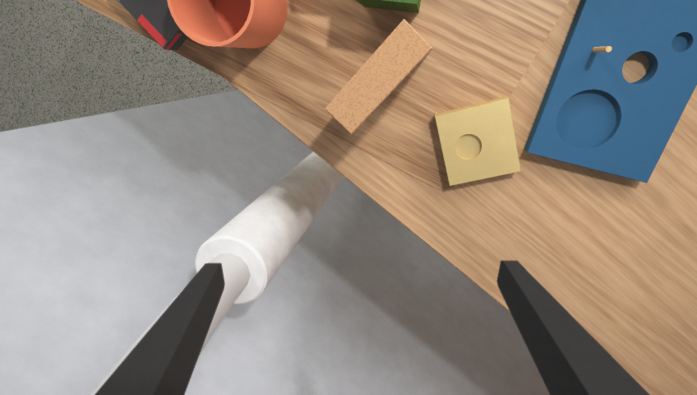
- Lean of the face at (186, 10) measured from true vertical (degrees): 0°
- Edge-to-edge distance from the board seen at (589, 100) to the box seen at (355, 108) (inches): 4 inches
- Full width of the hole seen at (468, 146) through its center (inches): 1 inch
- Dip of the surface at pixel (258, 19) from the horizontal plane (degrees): 90°
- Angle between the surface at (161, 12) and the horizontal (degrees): 0°
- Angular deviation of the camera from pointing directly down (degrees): 21°
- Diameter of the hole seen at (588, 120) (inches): 2 inches
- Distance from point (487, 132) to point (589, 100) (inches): 4 inches
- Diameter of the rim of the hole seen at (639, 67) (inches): 1 inch
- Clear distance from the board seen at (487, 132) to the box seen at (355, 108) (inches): 2 inches
